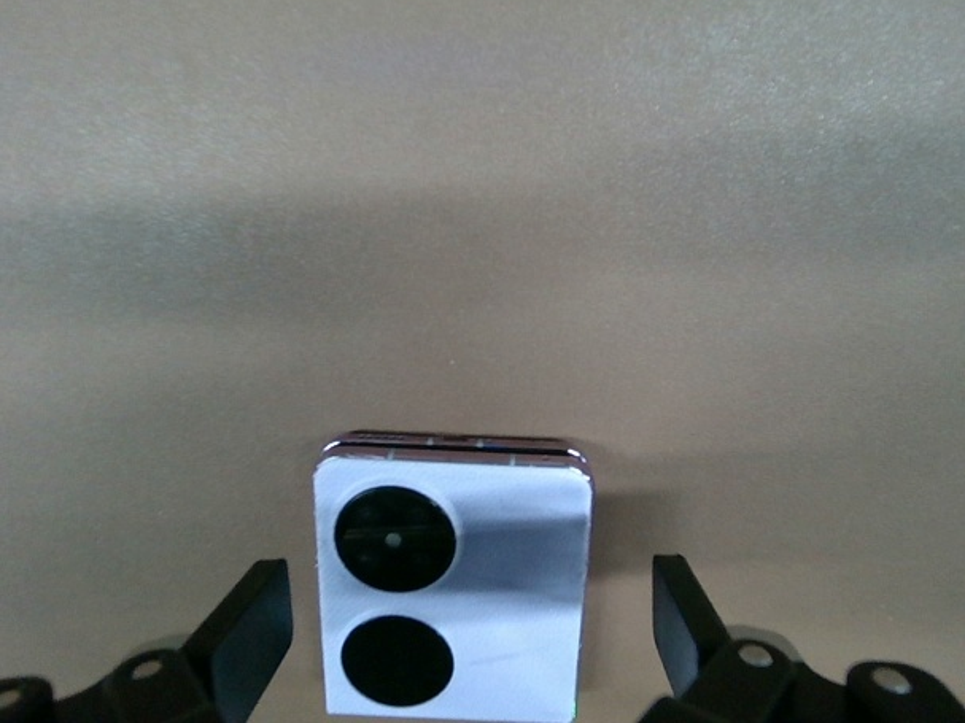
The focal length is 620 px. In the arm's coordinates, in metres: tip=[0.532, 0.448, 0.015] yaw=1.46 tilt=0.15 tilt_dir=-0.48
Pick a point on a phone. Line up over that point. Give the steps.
Phone: pixel (458, 579)
Going straight down, the gripper lands at: (472, 568)
Gap right in the picture ≈ -0.002 m
Gap up in the picture ≈ 0.001 m
Picture right, in the arm's axes = (cos(yaw), sin(yaw)) = (cos(1.46), sin(1.46)) = (0.111, 0.994)
Picture up, in the arm's axes = (-sin(yaw), cos(yaw)) = (-0.994, 0.111)
Move = gap right × picture right + gap up × picture up = -0.002 × (0.111, 0.994) + 0.001 × (-0.994, 0.111) = (-0.001, -0.002) m
Target = tip + move = (0.532, 0.448) + (-0.001, -0.002) = (0.531, 0.446) m
Distance to move = √((-0.001)² + (-0.002)²) = 0.002 m
Lined up before moving (within 0.02 m)? 0.002 < 0.02, so yes
